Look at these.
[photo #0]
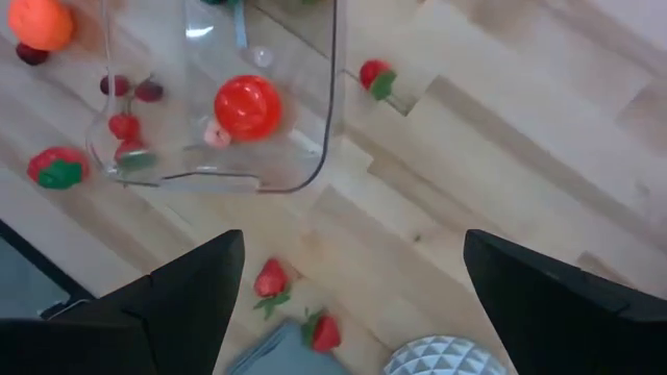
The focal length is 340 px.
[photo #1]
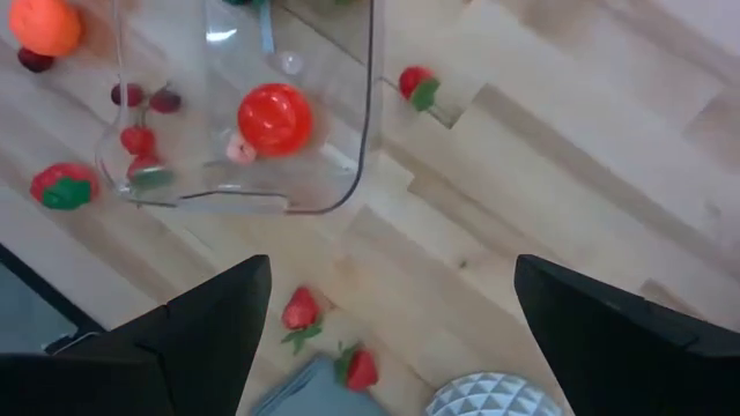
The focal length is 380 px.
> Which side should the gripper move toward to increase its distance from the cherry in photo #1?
right
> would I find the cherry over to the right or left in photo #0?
left
